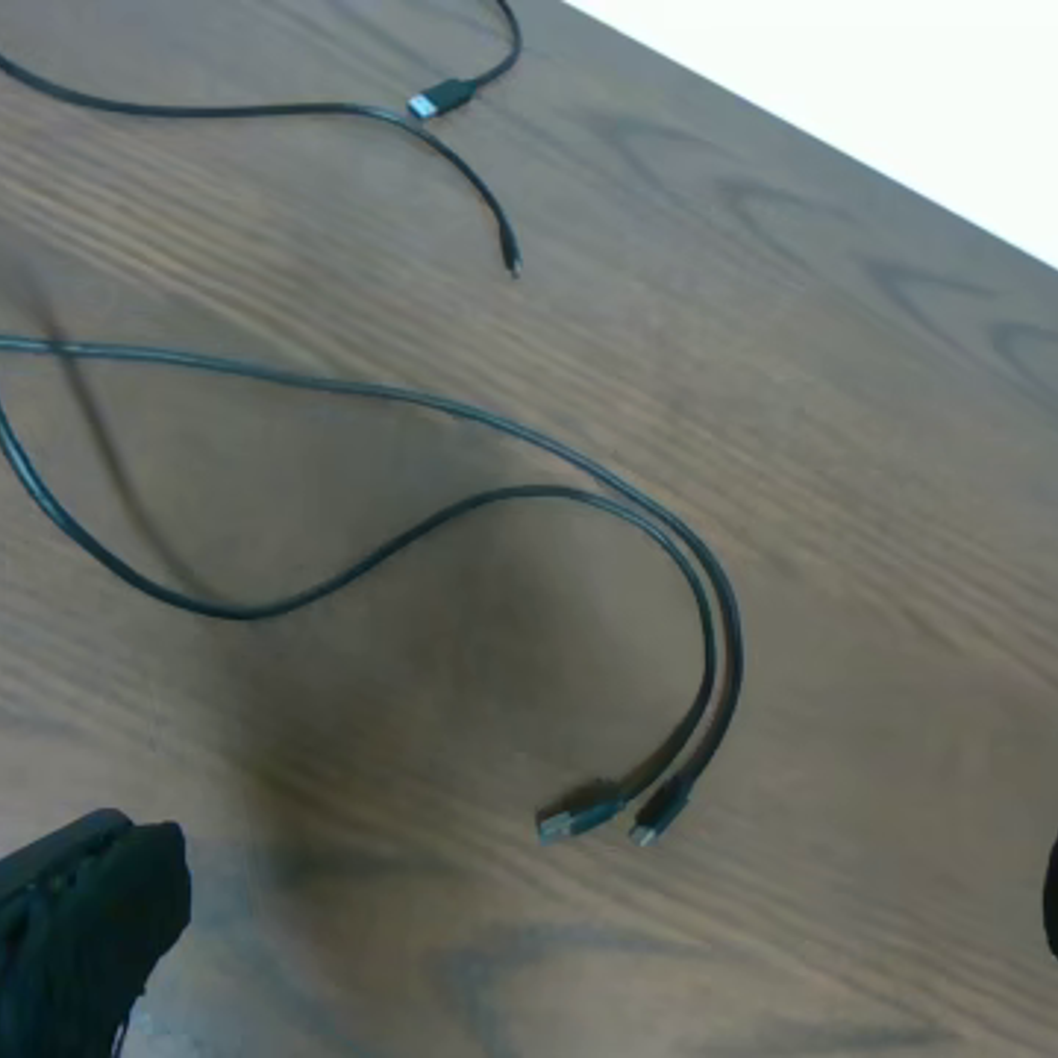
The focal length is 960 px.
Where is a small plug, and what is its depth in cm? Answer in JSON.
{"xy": [595, 803], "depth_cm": 38.3}
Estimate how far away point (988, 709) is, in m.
0.484
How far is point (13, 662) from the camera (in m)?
0.330
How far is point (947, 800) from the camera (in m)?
0.449
